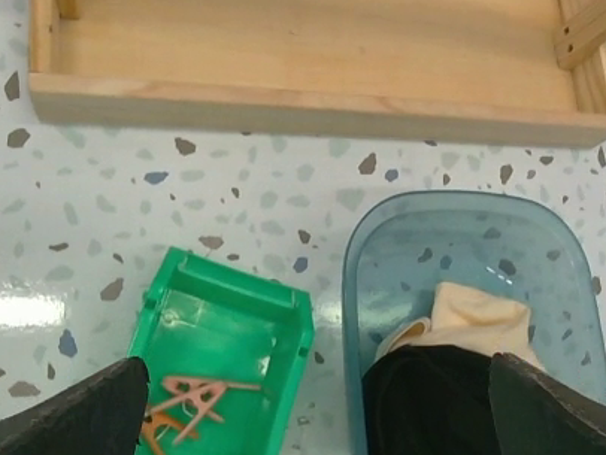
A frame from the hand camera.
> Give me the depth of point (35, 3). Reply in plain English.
The camera is 0.474m from point (35, 3).
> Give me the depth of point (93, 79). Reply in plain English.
The camera is 0.469m from point (93, 79).
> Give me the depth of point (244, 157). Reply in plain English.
The camera is 0.541m from point (244, 157).
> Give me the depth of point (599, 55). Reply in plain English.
The camera is 0.623m from point (599, 55).
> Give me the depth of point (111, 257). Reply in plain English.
The camera is 0.487m from point (111, 257).
